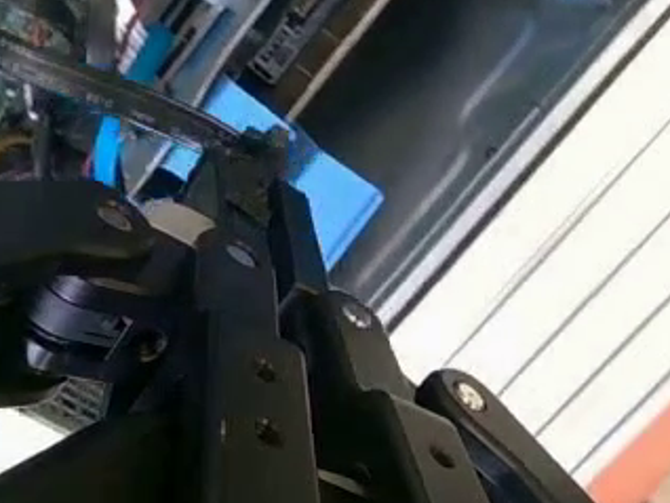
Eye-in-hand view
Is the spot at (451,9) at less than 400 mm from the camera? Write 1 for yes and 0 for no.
1
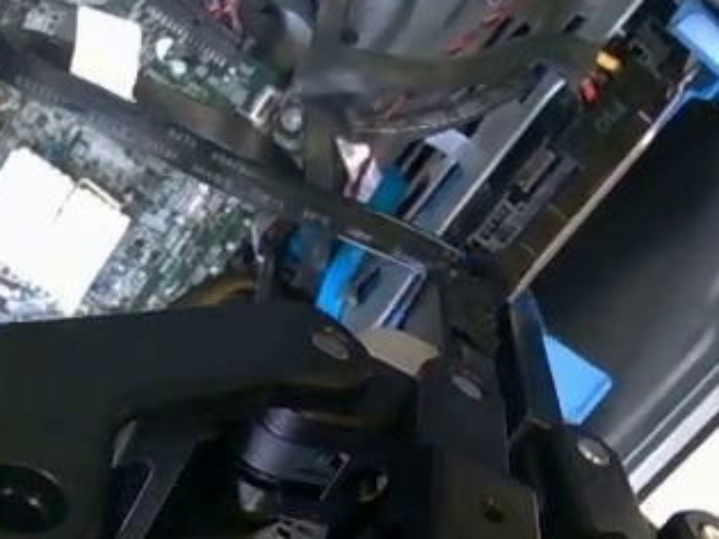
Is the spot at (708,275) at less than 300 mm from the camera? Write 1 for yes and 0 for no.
1
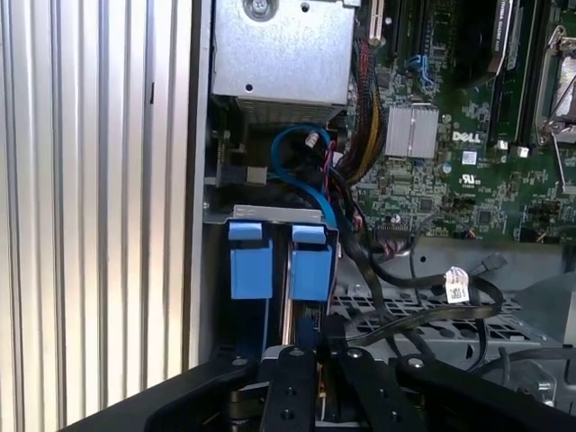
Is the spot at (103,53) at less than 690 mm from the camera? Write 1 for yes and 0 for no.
1
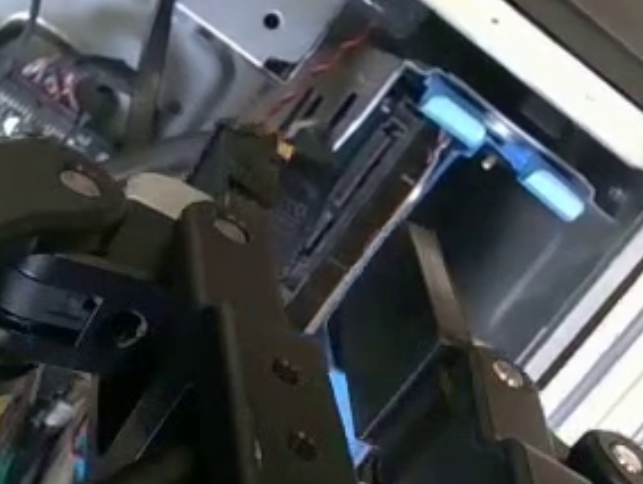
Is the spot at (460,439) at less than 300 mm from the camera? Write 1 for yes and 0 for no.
1
